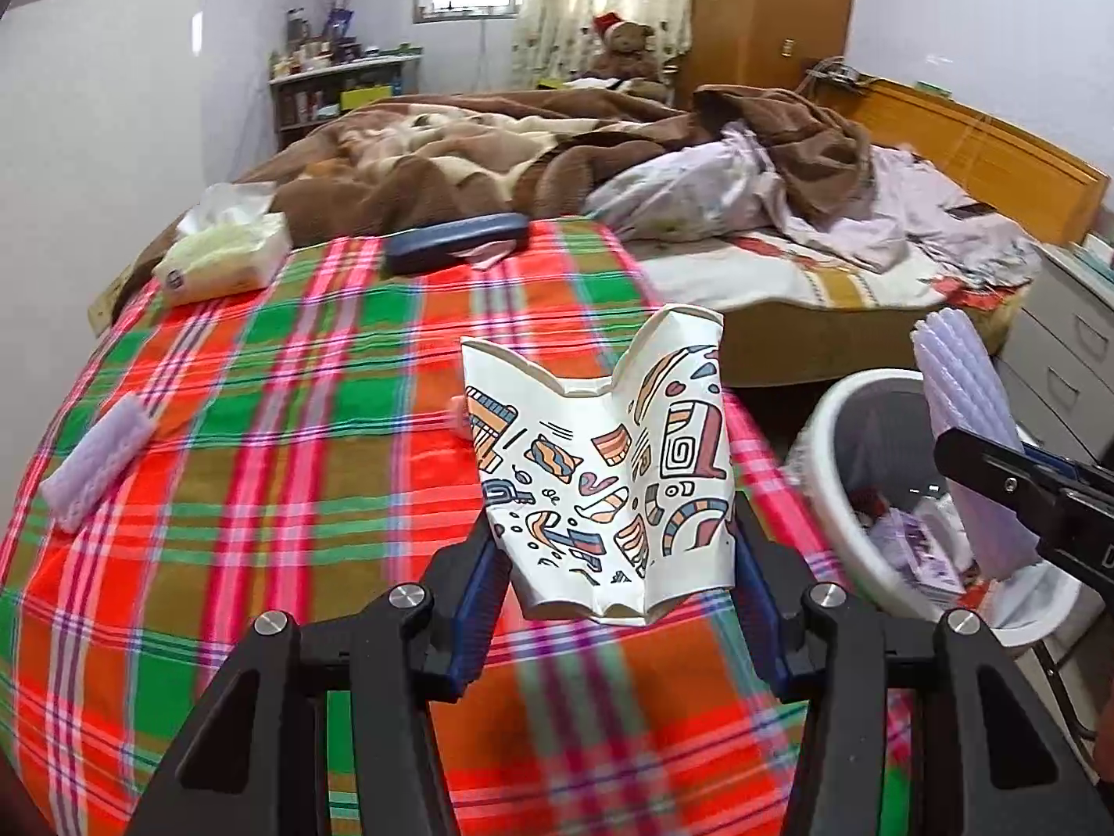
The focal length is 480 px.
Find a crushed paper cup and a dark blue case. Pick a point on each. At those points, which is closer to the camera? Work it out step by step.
Crushed paper cup: at (607, 471), depth: about 11.6 cm
Dark blue case: at (454, 241), depth: about 40.7 cm
Comparison: 11.6 < 40.7
Closer: crushed paper cup
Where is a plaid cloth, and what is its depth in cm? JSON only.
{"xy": [274, 456], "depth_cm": 22.6}
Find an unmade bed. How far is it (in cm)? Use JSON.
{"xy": [782, 206], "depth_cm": 87.4}
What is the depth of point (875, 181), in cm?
100.9
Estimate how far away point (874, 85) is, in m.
1.518
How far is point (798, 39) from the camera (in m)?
1.662
